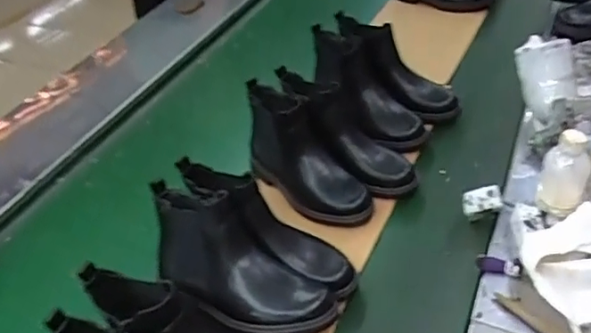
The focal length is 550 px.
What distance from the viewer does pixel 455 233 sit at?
824 millimetres

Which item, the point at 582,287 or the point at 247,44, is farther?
the point at 247,44

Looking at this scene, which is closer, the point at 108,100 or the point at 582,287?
the point at 582,287

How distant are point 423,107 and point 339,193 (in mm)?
263

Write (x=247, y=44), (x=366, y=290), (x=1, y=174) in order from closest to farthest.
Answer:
(x=366, y=290)
(x=1, y=174)
(x=247, y=44)

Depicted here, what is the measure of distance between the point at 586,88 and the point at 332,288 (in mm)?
631

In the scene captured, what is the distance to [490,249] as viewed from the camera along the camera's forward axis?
76.0 cm

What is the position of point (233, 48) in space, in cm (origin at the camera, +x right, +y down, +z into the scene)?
(-15.0, -29.0, 135.3)

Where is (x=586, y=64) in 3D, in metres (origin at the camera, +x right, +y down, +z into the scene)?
(0.571, -0.200, 1.044)

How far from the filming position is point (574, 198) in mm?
752

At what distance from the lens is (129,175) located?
1.120 metres

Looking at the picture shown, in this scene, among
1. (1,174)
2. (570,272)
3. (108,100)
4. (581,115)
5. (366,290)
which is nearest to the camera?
(570,272)

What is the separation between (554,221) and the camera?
766 millimetres

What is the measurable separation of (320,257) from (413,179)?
213mm

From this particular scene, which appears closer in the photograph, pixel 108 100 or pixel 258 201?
pixel 258 201

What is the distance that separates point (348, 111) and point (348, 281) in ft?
0.970

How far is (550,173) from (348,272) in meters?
0.306

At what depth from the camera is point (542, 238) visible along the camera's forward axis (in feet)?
2.341

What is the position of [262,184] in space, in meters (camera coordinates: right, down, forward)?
(-0.057, 0.031, 0.965)

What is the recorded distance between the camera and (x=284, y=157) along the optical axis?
0.887 meters

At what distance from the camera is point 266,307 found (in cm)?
69.0

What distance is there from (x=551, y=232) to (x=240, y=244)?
1.351ft

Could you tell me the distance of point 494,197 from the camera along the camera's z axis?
780 mm
